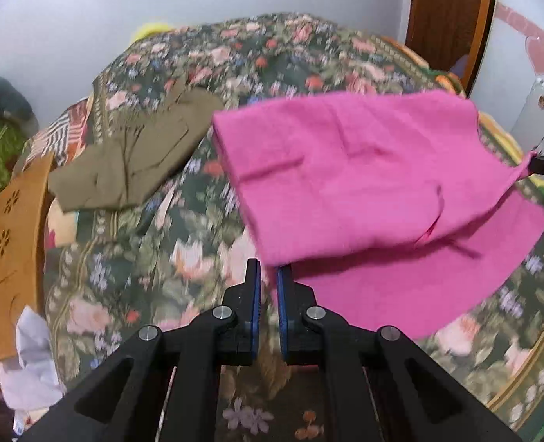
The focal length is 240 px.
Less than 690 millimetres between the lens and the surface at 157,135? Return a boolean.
true
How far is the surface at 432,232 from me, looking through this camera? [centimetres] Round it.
13 centimetres from the camera.
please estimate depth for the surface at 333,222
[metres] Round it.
I'd estimate 0.14 metres.
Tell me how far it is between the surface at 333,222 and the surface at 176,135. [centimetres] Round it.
About 29 centimetres, straight-line.
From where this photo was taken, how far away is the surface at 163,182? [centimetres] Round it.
It's 31 centimetres away.
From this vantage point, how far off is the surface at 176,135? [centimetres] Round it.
About 33 centimetres from the camera.
